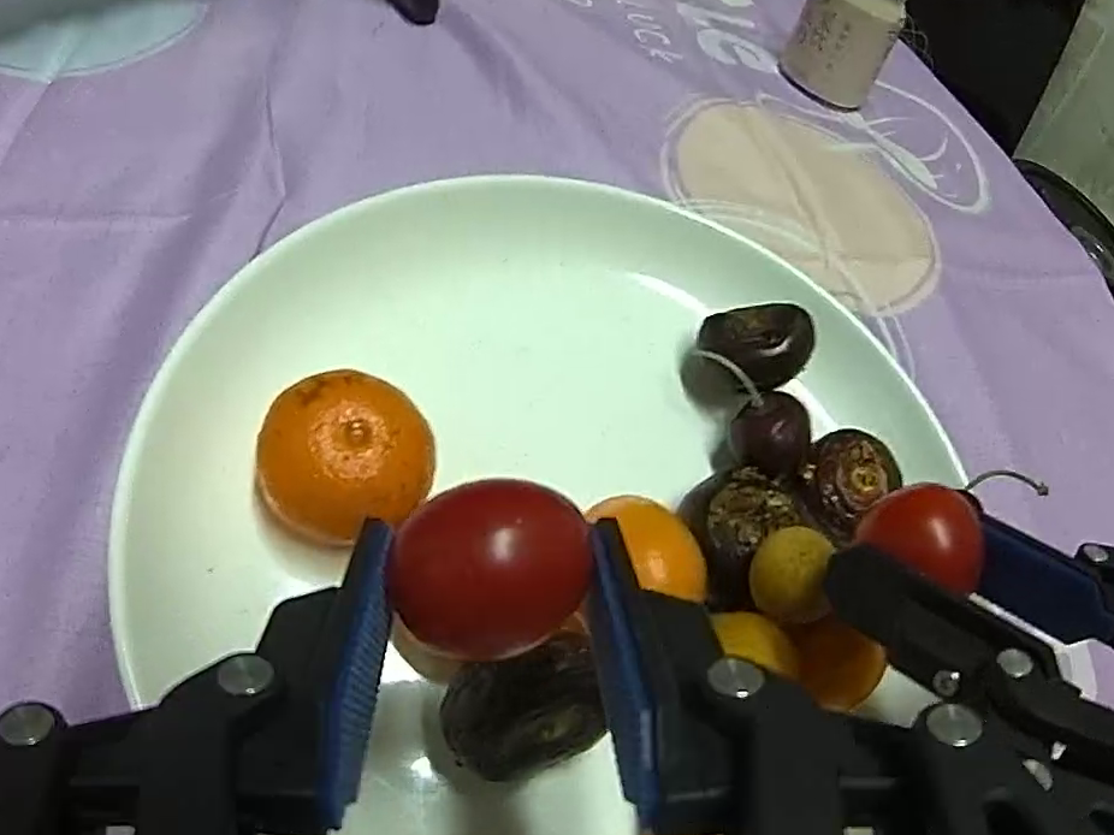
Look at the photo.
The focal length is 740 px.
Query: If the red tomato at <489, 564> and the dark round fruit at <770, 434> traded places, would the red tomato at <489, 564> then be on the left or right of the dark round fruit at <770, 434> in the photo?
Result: right
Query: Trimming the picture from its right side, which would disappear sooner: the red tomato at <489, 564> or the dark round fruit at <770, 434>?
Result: the dark round fruit
